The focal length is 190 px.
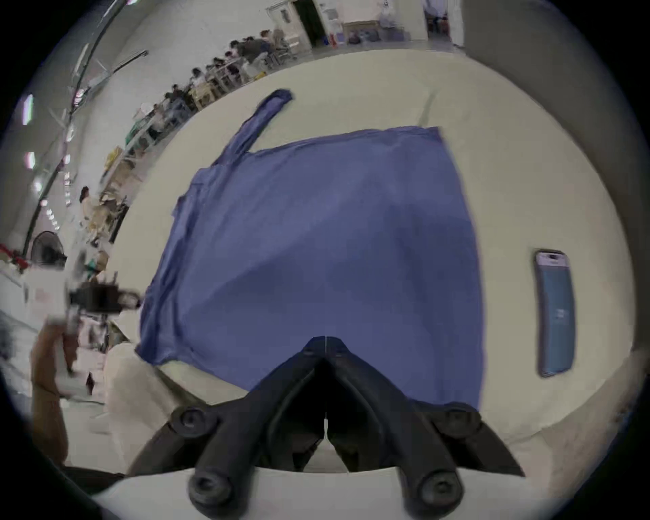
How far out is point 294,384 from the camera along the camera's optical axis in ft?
0.323

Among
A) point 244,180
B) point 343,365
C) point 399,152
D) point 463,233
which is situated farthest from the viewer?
point 244,180

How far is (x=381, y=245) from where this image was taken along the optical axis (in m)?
0.227

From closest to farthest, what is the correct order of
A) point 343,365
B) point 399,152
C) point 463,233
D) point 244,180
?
1. point 343,365
2. point 463,233
3. point 399,152
4. point 244,180

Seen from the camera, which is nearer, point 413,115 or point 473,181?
point 473,181

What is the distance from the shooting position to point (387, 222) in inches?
9.22

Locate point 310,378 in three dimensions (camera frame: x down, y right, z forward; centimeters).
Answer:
(7.1, -0.9, 10.2)

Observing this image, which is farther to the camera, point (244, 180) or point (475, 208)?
point (244, 180)

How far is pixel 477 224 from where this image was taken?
0.660 ft

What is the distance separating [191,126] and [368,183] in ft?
3.960

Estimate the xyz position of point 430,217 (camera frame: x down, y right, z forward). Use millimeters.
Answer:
(-55, 135, 220)

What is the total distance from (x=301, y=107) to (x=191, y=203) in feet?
1.213

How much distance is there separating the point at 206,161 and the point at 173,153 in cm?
50.5

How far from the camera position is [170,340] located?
24.3cm

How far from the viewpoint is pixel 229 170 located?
36.5 centimetres

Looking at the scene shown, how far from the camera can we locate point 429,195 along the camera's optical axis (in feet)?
0.749

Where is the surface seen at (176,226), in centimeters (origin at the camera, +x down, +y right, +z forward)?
(-7.4, -32.9, 34.1)

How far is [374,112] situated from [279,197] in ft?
0.903

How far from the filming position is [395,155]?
0.853 feet

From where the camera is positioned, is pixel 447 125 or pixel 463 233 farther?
pixel 447 125

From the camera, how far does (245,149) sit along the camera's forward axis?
38.5 cm

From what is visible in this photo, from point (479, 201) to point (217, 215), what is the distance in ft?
1.432

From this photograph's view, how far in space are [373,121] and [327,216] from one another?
0.786 ft
